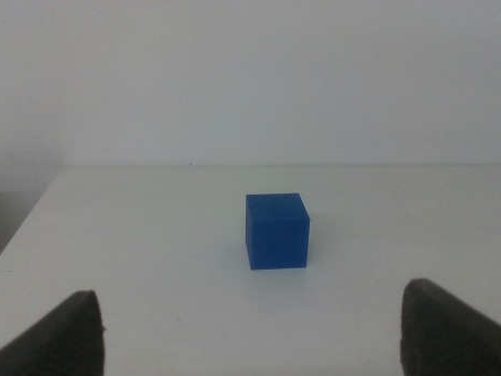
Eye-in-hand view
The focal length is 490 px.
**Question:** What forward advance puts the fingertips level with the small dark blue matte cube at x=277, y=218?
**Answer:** Around 0.275 m to go.

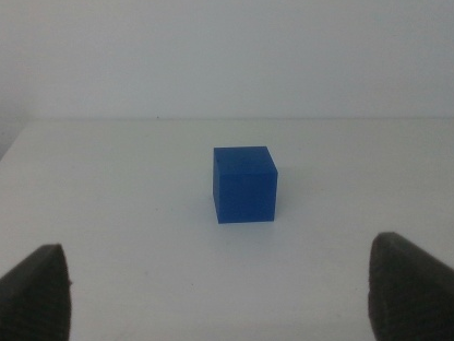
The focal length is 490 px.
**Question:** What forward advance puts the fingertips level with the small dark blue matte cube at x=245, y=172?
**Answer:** Around 0.275 m to go.

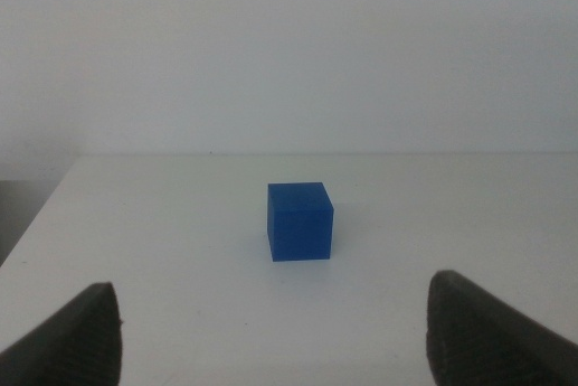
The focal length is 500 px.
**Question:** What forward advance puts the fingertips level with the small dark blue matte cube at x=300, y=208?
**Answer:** Around 0.275 m to go.

